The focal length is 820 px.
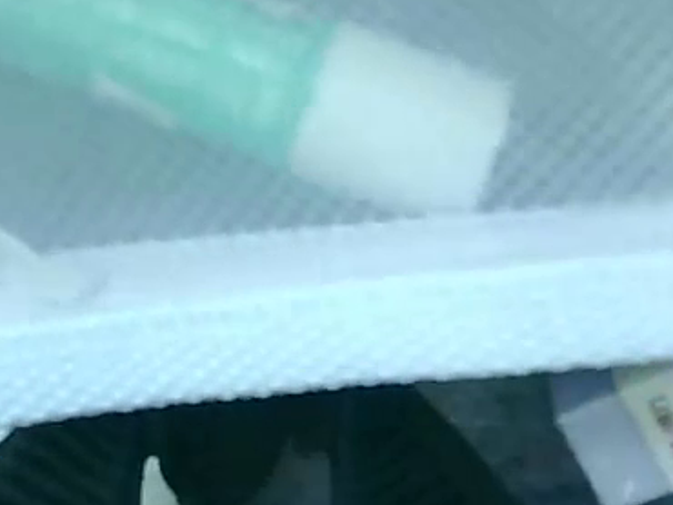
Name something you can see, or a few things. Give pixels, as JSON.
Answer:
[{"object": "pouch", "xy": [226, 331]}]

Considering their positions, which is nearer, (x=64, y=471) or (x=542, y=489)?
(x=64, y=471)

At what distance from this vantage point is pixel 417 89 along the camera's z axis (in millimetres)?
106

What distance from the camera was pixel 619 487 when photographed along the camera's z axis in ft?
0.358

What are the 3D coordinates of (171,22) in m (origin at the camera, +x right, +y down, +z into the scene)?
(-0.022, -0.030, 0.106)

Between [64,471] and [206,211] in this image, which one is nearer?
[64,471]

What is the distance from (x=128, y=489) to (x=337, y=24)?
62mm

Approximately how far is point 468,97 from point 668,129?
2.5cm

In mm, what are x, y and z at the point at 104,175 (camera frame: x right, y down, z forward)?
(-33, -11, 116)

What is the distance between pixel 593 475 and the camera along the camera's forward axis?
0.110 meters

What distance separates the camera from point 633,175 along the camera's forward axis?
0.107 metres

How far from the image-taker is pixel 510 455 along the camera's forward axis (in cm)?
12.5

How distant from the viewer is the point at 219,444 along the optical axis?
11.6 cm

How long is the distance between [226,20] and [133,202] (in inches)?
1.18

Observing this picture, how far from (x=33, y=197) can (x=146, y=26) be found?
0.032 m

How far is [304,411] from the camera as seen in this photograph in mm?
116

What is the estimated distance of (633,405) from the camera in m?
0.104
